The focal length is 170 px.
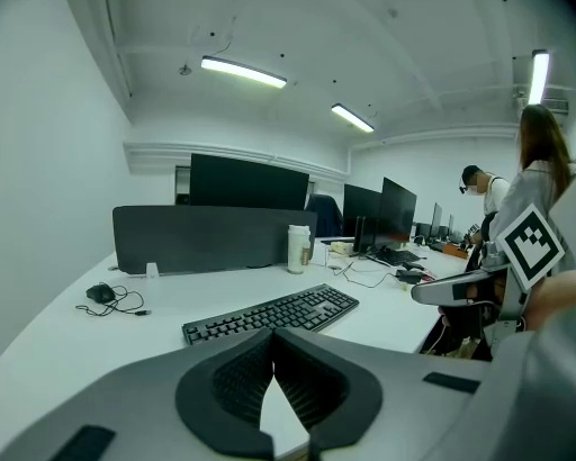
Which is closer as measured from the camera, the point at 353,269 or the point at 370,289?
the point at 370,289

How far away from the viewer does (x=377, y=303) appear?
1.603ft

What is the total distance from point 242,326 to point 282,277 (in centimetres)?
35.1

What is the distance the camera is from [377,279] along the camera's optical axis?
695 millimetres

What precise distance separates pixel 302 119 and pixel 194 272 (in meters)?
4.307

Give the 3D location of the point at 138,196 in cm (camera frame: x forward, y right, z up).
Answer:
(256.1, -283.0, 72.7)

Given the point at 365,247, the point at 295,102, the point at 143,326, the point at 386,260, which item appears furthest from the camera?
the point at 295,102

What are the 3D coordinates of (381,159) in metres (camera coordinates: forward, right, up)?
(4.044, 2.419, 1.843)

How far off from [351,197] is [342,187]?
13.799ft

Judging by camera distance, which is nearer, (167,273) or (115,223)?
(115,223)

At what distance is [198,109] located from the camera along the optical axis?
8.810 feet

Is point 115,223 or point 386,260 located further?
point 386,260

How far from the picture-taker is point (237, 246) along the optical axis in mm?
645

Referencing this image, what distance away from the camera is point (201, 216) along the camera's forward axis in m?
0.551

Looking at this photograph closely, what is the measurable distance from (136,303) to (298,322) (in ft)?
1.381

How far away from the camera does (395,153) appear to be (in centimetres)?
374.7

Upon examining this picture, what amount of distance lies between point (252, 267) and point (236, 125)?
136.45 inches

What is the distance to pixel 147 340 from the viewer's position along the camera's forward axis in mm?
223

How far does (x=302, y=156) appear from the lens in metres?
4.042

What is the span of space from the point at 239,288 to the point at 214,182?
1.494ft

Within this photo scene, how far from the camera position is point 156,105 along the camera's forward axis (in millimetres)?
2259

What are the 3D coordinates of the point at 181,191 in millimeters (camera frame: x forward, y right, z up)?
(3121, -2180, 848)

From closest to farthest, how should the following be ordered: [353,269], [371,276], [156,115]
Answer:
[371,276]
[353,269]
[156,115]
